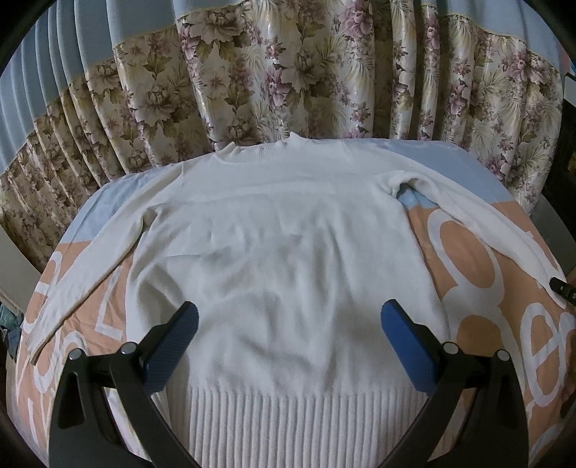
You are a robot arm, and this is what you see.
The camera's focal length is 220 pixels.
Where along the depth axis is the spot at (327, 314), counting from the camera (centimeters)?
18.9 cm
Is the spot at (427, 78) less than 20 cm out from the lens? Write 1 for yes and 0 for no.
0
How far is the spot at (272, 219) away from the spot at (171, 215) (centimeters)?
17.0 cm
